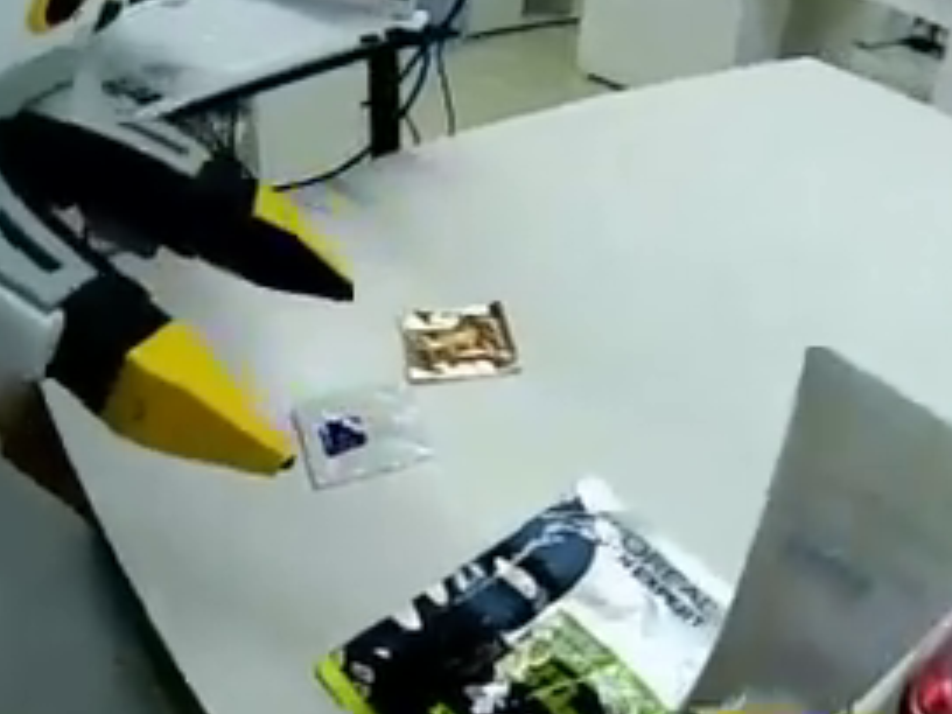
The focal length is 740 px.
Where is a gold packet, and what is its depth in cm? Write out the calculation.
Location: (446, 341)
Endpoints: (409, 347), (513, 337)
Size in pixels = sqrt((513 - 409)^2 + (347 - 337)^2) = 104 px
Real size: about 6.2 cm
Distance from the camera = focal length * real size / size in pixels = 740 * 6.2 / 104 = 44.1 cm
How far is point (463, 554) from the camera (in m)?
0.321
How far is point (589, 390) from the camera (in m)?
0.406
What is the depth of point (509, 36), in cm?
348.3
